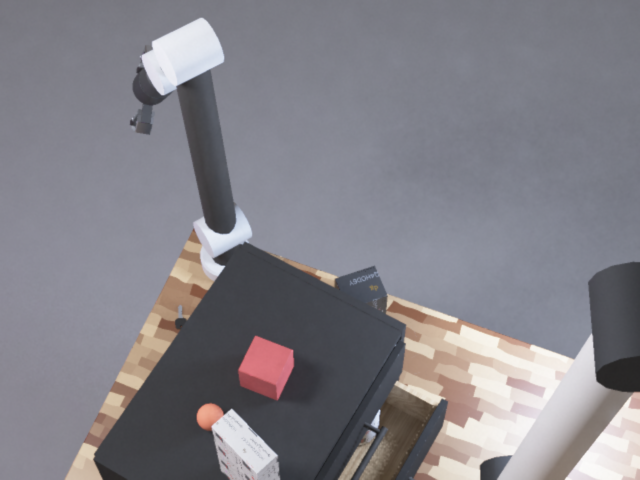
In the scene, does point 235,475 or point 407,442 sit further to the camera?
point 407,442

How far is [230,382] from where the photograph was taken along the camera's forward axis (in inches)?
74.87

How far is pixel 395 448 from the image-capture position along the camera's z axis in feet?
6.957

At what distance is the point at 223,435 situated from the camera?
1673 millimetres

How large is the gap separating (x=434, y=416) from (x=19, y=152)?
5.606 ft

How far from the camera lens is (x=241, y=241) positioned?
220.5cm

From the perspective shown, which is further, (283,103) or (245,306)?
(283,103)

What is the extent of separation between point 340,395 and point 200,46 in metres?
0.549

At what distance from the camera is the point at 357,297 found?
84.61 inches

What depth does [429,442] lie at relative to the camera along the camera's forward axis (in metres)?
2.068

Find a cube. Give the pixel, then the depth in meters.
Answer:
(266, 368), 1.847 meters

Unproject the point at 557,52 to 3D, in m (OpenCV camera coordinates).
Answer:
(0.650, -0.513, 3.494)

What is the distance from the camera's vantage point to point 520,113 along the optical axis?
11.142 feet

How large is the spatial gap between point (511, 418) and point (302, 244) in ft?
3.748

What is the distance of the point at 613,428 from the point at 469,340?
285 mm

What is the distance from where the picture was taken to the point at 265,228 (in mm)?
3228

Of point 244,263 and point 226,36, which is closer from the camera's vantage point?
point 244,263

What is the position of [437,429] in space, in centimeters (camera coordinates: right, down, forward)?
(19.2, 31.0, 208.7)

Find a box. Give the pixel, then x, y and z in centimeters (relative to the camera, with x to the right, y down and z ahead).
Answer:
[243, 451], at (-10.0, 27.5, 166.2)
